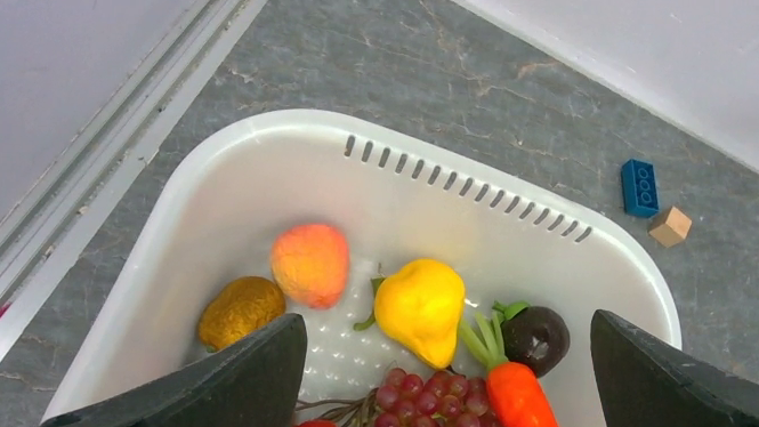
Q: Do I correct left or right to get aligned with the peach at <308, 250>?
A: left
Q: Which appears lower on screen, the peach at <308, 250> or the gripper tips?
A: the gripper tips
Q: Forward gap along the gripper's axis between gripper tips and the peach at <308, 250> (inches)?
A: 6.3
